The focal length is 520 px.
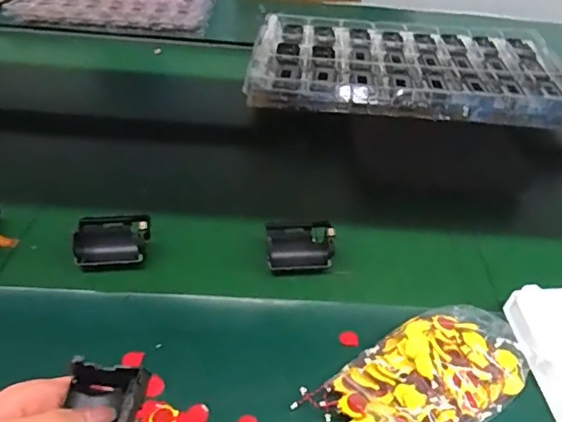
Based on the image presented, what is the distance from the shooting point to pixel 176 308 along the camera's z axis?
48.5cm

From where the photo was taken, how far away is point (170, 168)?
2.598 ft

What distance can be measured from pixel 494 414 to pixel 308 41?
0.663 meters

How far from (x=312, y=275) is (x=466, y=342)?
16.9 cm

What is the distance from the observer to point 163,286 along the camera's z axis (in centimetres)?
54.1

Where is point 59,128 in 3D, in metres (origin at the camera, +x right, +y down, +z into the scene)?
(-0.314, -0.118, 0.773)

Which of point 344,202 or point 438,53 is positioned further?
point 438,53

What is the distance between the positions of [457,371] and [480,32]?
2.401 ft

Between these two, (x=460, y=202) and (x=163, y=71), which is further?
(x=163, y=71)

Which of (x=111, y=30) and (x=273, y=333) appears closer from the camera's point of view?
(x=273, y=333)

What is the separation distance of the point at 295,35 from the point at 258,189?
34.1 cm

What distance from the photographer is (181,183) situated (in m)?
0.802

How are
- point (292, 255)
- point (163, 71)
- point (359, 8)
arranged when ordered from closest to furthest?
1. point (292, 255)
2. point (163, 71)
3. point (359, 8)

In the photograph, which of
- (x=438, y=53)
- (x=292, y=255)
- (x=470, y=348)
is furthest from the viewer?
(x=438, y=53)

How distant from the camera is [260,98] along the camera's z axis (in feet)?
2.504

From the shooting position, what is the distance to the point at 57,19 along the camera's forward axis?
1.062m

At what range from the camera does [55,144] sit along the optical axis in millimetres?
784

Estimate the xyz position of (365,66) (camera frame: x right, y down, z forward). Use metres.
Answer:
(0.134, -0.226, 0.816)

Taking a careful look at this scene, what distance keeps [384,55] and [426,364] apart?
1.933ft

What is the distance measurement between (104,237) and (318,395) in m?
0.283

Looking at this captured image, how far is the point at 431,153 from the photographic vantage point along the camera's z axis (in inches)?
24.14

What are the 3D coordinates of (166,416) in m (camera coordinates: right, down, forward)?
(-0.087, 0.158, 0.411)

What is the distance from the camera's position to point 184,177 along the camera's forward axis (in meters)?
0.794
